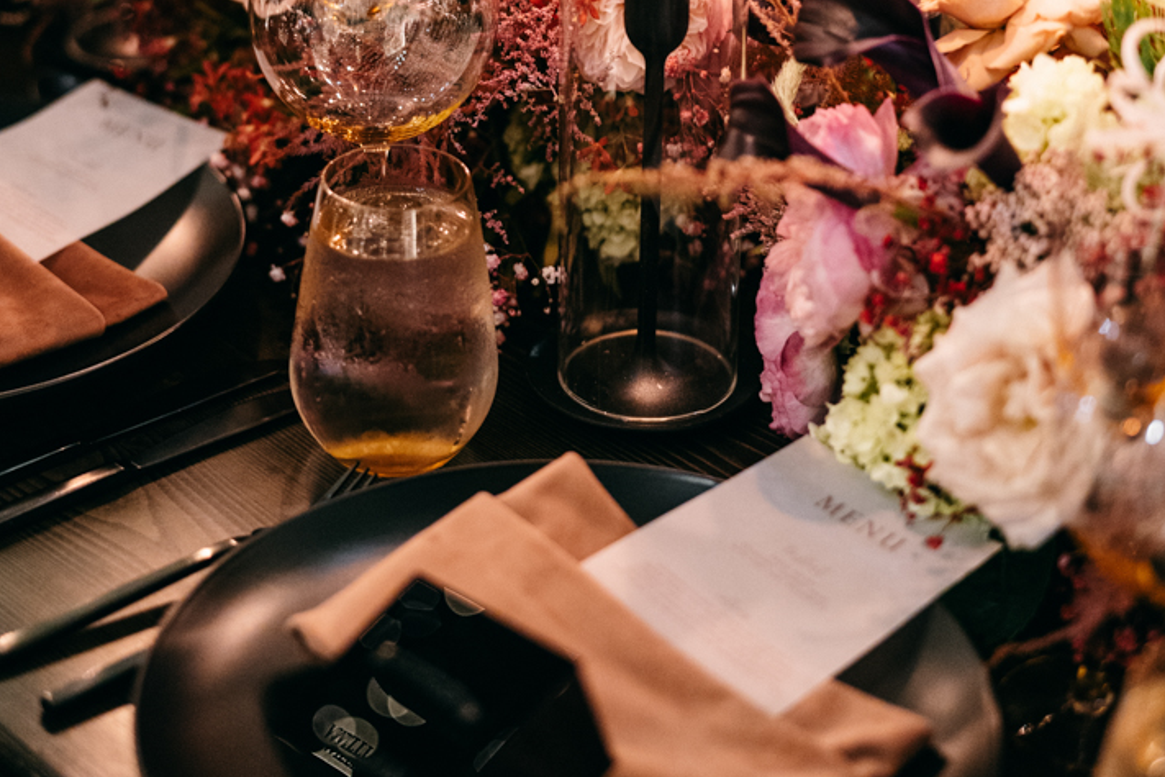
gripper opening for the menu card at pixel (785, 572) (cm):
7.8
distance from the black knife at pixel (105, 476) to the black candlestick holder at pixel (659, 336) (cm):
21.3
